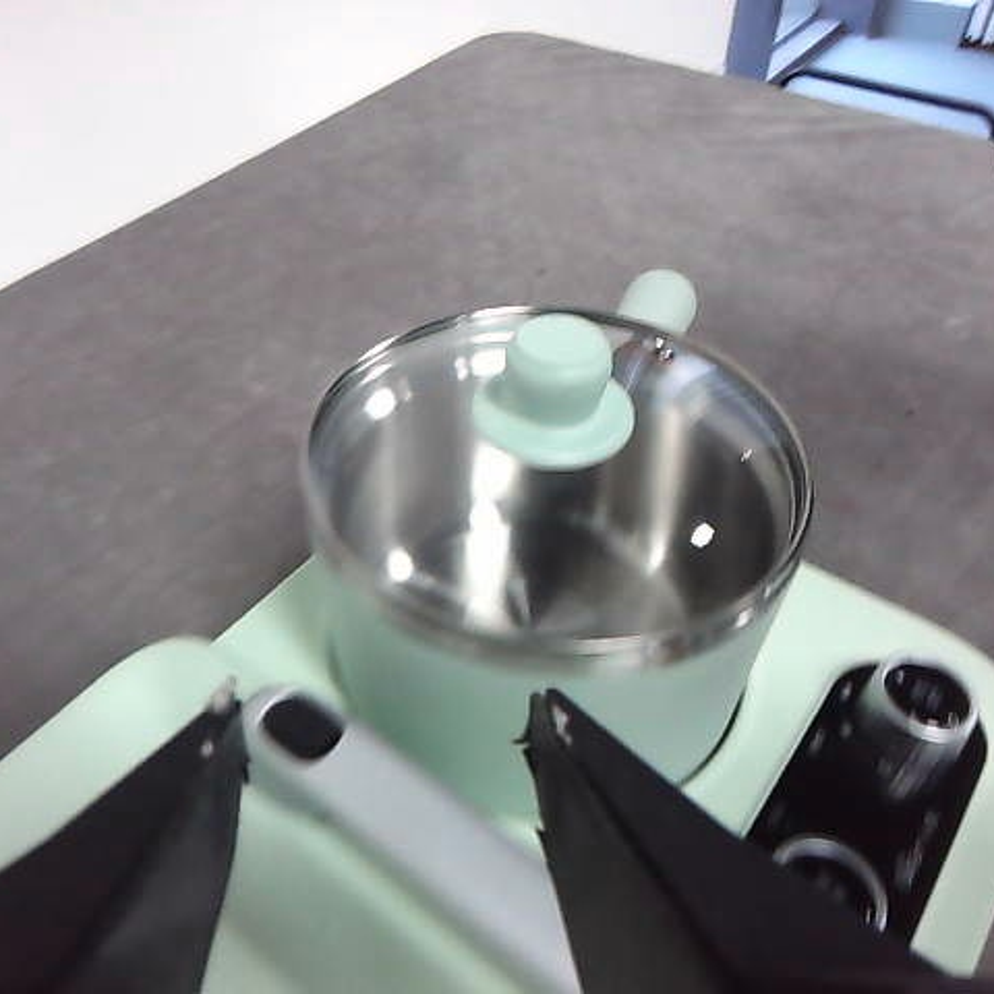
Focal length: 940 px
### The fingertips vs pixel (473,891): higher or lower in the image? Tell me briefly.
In the image, the fingertips appear higher than pixel (473,891).

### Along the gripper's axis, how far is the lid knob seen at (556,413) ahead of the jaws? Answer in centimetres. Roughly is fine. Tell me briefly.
16 centimetres in the pointing direction.

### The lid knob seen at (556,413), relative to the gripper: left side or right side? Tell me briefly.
From what I can see, right.

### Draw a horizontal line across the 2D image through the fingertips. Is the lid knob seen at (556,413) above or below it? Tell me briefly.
In the 2D image, the lid knob seen at (556,413) is above the fingertips.

